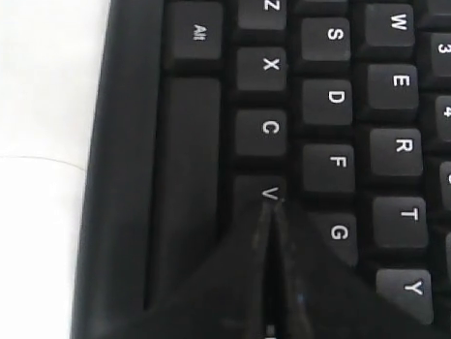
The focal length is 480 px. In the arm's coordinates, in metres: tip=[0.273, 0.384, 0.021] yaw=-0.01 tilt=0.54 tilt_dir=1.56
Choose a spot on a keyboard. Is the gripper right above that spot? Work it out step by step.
Keyboard: pixel (366, 69)
Going straight down, the gripper lands at: (270, 260)
Offset right in the picture ≈ 0.026 m
Offset up in the picture ≈ 0.053 m
Picture right, in the arm's axes = (cos(yaw), sin(yaw)) = (cos(-0.01), sin(-0.01)) = (1.000, -0.010)
Picture up, in the arm's axes = (-sin(yaw), cos(yaw)) = (0.010, 1.000)
Move = offset right × picture right + offset up × picture up = 0.026 × (1.000, -0.010) + 0.053 × (0.010, 1.000) = (0.027, 0.053) m
Goal = tip + move = (0.273, 0.384) + (0.027, 0.053) = (0.300, 0.437) m
Distance to move = √(0.027² + 0.053²) = 0.059 m
Lined up (within 0.02 m)? 0.059 ≥ 0.02, so no
